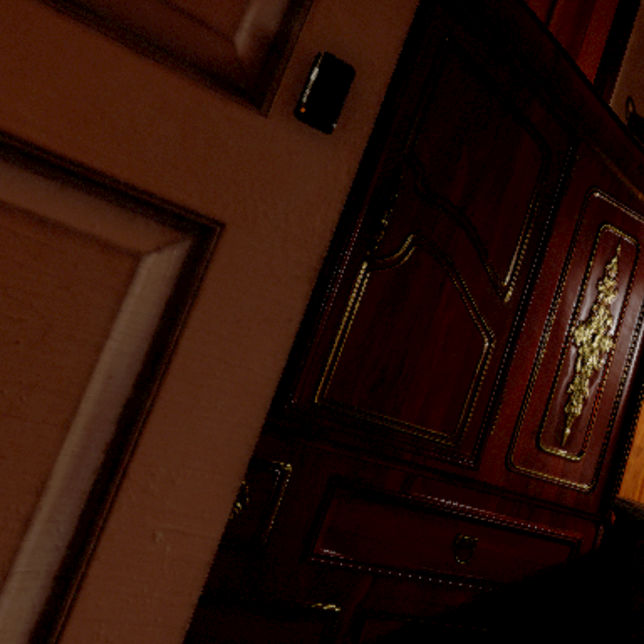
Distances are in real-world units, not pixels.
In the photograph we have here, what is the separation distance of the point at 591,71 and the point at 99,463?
6.23ft

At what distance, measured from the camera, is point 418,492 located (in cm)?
102

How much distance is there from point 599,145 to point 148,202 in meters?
0.96

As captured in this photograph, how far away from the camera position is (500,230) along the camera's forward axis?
3.39 ft

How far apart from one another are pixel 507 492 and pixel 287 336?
2.11 feet

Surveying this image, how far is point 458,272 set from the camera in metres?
1.01

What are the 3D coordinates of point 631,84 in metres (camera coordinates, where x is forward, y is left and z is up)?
(1.78, -1.12, 0.86)

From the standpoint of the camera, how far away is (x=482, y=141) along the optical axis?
1000 mm

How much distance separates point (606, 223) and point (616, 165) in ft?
0.44

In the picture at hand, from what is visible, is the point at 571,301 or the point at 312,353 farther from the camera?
the point at 571,301

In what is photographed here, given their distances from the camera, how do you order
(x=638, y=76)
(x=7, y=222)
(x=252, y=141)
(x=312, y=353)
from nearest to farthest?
(x=7, y=222)
(x=252, y=141)
(x=312, y=353)
(x=638, y=76)

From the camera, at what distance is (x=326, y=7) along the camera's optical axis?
0.71m

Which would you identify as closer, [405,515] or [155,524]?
[155,524]

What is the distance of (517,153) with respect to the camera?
1.03m

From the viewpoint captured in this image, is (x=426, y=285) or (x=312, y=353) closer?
(x=312, y=353)

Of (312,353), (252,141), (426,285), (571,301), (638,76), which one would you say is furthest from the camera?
(638,76)

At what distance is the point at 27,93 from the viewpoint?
2.01 ft

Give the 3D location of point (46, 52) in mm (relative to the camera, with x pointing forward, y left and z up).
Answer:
(613, 307, 304)

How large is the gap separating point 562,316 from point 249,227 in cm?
75

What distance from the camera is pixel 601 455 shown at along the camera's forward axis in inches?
46.8

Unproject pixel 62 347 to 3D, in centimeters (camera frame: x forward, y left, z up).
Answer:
(65, 29, -3)

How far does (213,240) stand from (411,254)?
0.41 metres

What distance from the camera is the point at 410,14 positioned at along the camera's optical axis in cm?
75
